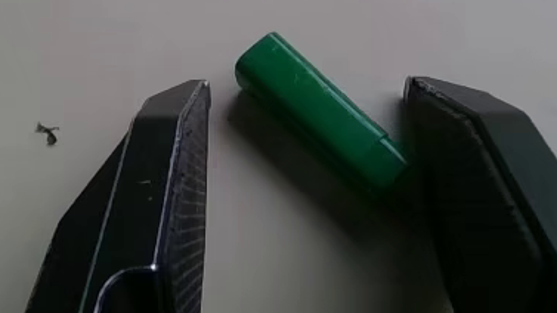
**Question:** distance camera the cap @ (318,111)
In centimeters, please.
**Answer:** 10cm

